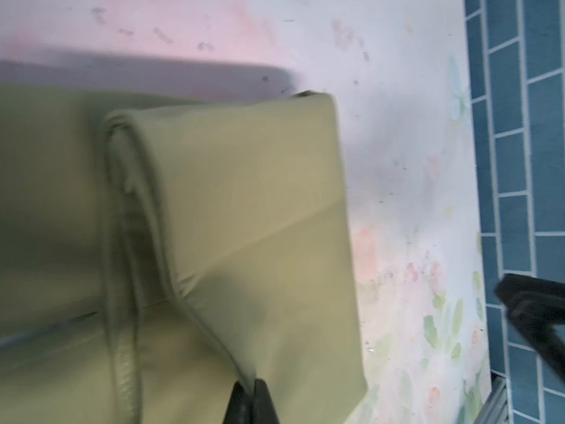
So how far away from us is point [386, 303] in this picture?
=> Roughly 10.8 in
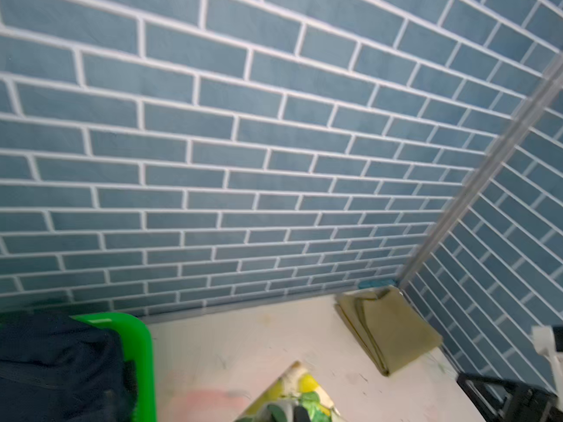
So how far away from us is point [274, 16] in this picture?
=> Roughly 14.6 in
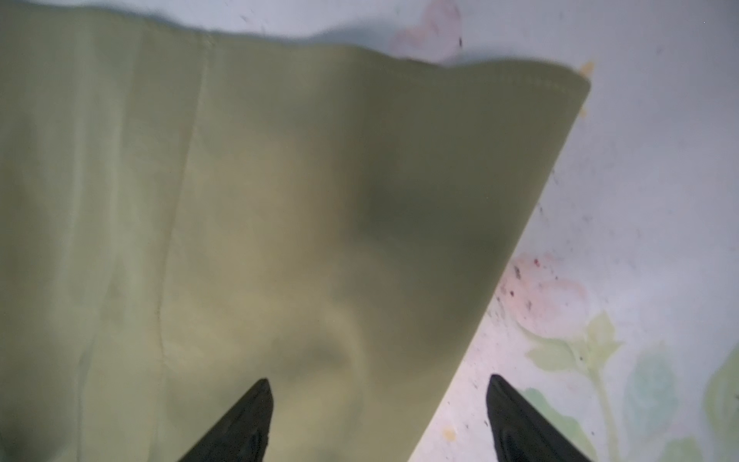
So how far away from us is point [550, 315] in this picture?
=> Roughly 5.1 in
